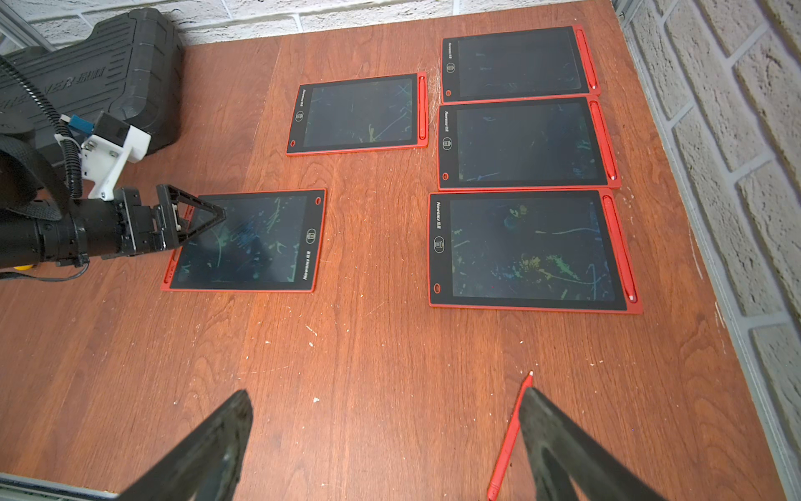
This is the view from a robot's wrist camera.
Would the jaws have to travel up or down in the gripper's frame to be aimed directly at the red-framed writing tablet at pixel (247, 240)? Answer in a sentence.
It's down in the gripper's frame.
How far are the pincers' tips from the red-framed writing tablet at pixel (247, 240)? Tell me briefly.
Approximately 35.1 cm.
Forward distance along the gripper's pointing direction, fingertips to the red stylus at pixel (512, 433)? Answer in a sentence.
It's 10.7 cm.
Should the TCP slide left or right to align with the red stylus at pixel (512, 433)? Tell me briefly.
From what I can see, right.
